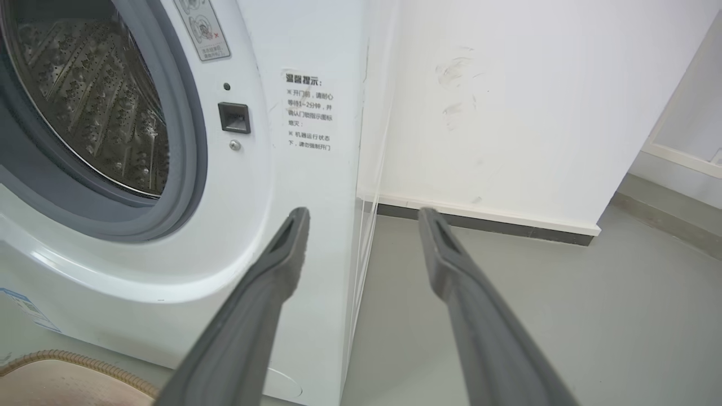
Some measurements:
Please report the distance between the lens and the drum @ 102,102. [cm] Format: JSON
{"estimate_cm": 52.9}
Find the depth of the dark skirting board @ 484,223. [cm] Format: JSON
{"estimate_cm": 88.1}
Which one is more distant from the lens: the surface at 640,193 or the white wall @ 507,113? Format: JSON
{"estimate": "surface at 640,193"}
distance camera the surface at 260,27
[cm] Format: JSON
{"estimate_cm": 15.8}
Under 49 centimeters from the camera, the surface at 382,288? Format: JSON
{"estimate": false}
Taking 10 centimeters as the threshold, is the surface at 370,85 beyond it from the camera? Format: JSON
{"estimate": true}
